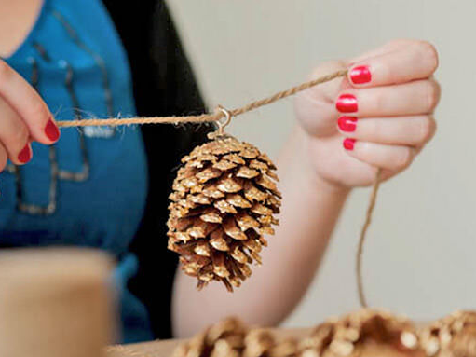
**Could you estimate how far the gold painted pinecone near (223,209) is from the camera?**
0.493 m

**Find the distance between the surface at (335,162) and the camera.**
0.608 m

**Given the surface at (250,305) and the surface at (98,300), return the one closer to the camera.**
The surface at (98,300)

**What's the range from the camera to the surface at (92,319)?**
0.335 m

**Can you measure the gold painted pinecone near (223,209) to the surface at (335,162)?**
0.139 m

